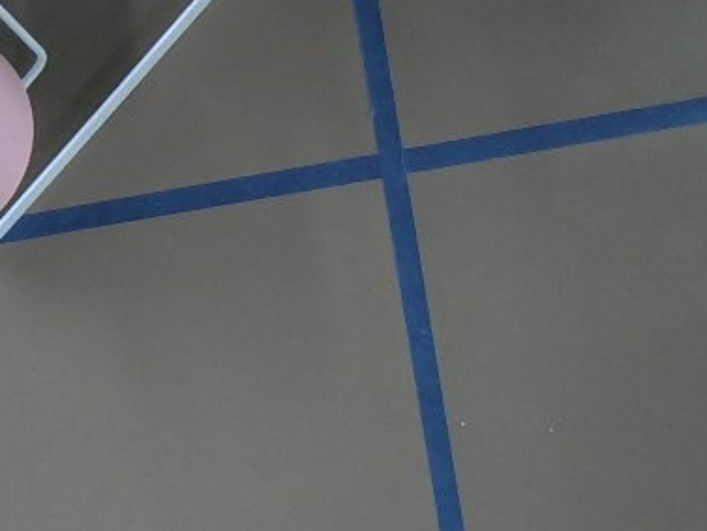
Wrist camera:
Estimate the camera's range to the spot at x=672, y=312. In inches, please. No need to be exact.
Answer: about 14 in
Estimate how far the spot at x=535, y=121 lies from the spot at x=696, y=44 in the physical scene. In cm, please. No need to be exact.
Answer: about 7 cm
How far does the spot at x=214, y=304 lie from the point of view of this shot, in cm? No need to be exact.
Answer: about 35 cm
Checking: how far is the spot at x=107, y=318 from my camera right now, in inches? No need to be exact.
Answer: about 14 in
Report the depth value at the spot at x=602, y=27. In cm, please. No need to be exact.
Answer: about 35 cm
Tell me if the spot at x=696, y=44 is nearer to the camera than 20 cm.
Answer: nope
